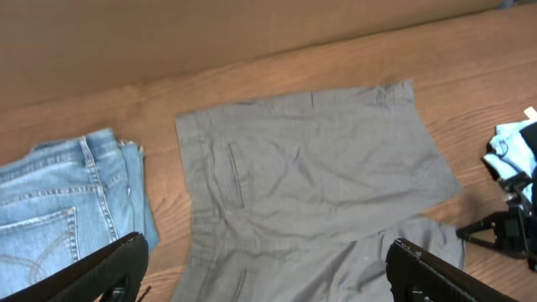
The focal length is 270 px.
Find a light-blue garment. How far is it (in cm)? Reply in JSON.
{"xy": [73, 200], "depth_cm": 42.8}
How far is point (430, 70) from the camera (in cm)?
65.6
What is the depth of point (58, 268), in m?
0.411
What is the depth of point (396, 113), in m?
0.609
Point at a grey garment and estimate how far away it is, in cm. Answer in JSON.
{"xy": [315, 166], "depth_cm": 54.9}
